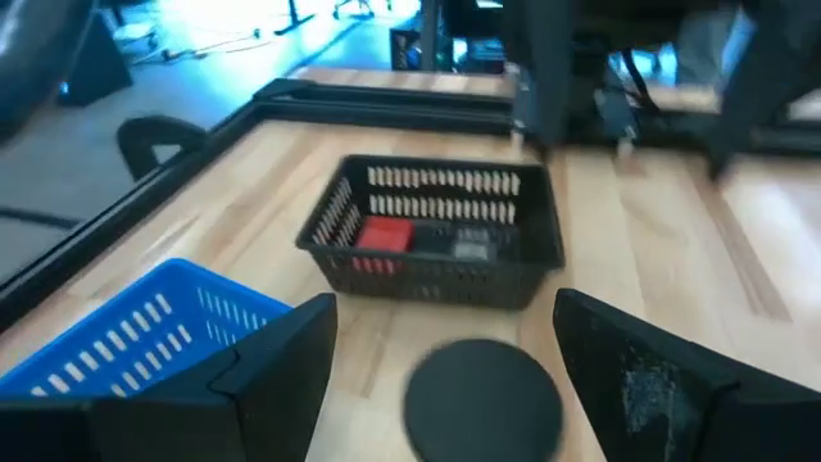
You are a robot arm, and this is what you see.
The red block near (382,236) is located 7.8 inches from the end effector's fingertips.
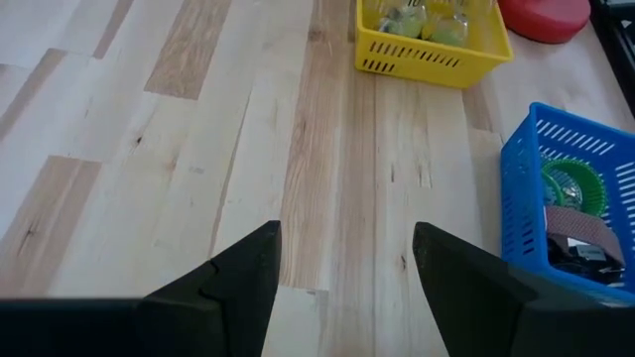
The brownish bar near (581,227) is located 8.5 inches from the end effector's fingertips.
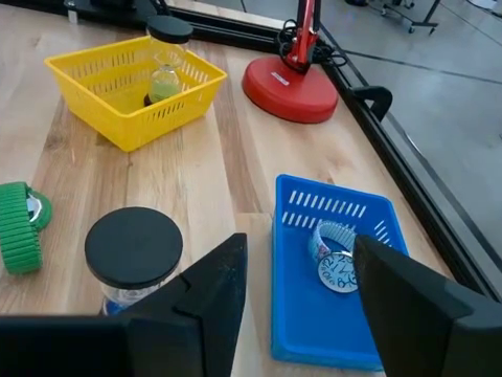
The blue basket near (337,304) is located 8.0 inches from the end effector's fingertips.
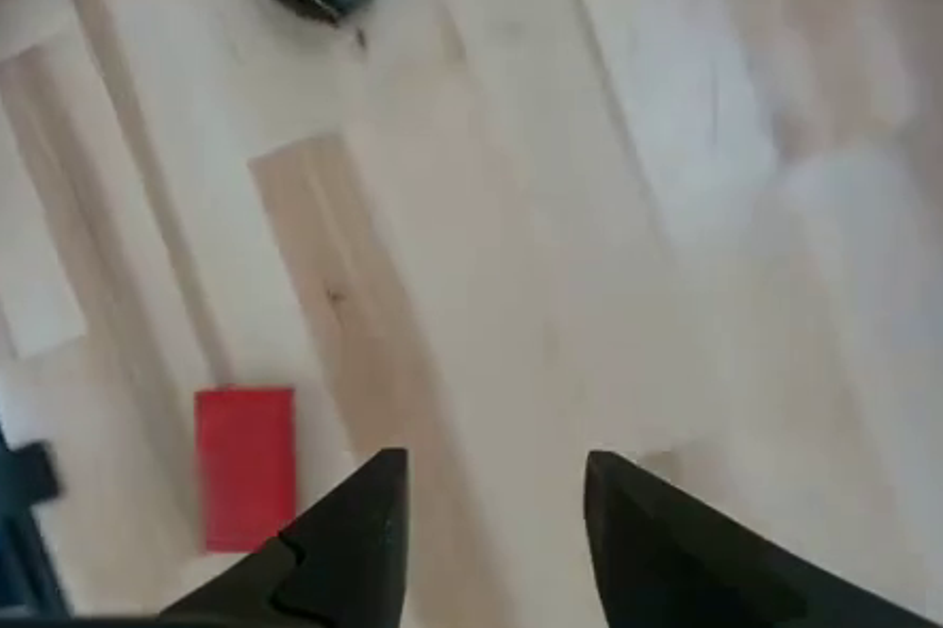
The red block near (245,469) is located 6.5 inches from the end effector's fingertips.
